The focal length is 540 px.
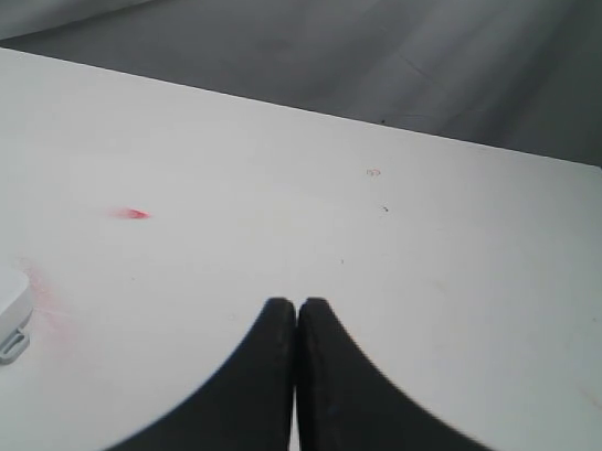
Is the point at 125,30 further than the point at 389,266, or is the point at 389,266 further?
the point at 125,30

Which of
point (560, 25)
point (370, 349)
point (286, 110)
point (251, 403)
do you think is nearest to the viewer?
point (251, 403)

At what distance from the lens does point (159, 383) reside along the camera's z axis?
0.321 meters

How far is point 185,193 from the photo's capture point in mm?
490

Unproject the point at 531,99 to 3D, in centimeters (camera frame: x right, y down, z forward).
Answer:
(41.3, -22.6, 98.9)

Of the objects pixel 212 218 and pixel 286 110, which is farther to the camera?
pixel 286 110

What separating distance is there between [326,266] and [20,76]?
451 mm

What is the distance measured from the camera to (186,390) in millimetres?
320

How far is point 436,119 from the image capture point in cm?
102.9

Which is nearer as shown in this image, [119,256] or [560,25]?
[119,256]

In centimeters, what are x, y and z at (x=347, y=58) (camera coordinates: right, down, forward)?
(8.2, -29.6, 96.8)

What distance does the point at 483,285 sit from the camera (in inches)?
17.88

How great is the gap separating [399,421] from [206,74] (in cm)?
98.4

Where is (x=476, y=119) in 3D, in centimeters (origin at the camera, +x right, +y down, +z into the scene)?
(32.6, -19.7, 102.3)

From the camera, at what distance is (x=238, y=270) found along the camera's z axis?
0.415 m

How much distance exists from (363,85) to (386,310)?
67.2cm

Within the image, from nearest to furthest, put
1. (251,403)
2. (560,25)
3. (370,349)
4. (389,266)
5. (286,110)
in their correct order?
(251,403)
(370,349)
(389,266)
(286,110)
(560,25)

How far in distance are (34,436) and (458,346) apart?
0.892 feet

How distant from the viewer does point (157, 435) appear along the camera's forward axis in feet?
0.210

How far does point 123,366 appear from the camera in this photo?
0.326 meters

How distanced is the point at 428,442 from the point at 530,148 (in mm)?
1078

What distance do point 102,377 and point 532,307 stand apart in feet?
1.068

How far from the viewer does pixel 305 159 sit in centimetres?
58.5
